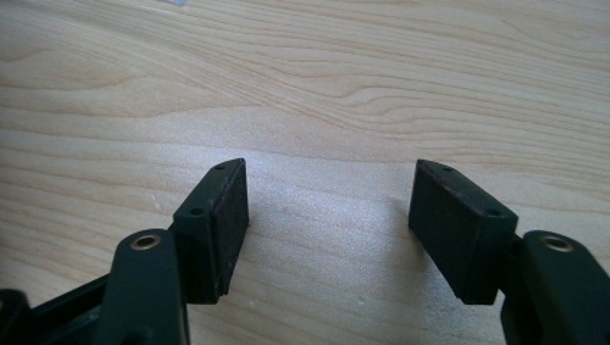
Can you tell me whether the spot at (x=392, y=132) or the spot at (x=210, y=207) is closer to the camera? The spot at (x=210, y=207).
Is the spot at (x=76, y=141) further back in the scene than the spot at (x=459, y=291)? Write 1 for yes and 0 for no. 1
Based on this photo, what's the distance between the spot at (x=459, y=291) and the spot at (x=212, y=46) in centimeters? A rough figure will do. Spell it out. Fifteen centimetres.
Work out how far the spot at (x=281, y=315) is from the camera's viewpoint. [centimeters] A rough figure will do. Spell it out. Ten centimetres.
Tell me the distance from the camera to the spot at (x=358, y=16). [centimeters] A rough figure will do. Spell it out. Seventeen centimetres.
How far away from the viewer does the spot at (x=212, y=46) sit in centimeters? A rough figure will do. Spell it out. Fifteen centimetres.
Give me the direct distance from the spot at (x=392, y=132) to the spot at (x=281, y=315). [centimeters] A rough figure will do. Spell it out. Eight centimetres.
